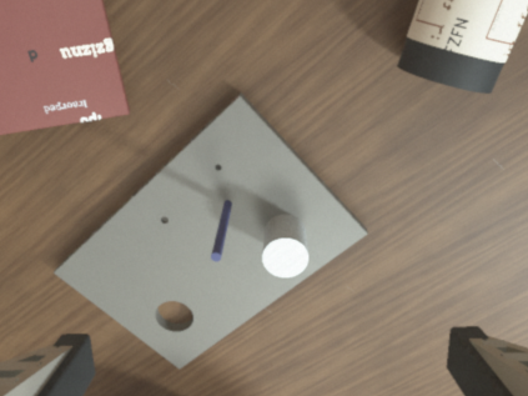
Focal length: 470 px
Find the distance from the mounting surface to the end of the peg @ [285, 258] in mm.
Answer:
31 millimeters
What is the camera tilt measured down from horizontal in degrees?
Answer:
65°
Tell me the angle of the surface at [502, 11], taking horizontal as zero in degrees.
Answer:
12°
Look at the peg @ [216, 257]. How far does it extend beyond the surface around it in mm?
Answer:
64 millimeters
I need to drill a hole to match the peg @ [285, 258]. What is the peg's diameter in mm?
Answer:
27 millimeters
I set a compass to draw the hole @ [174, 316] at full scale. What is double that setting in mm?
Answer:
28 millimeters
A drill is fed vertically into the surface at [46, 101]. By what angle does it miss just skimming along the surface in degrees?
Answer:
76°
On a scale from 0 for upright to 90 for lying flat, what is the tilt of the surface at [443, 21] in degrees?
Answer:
48°
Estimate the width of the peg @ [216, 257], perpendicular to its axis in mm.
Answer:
5 millimeters
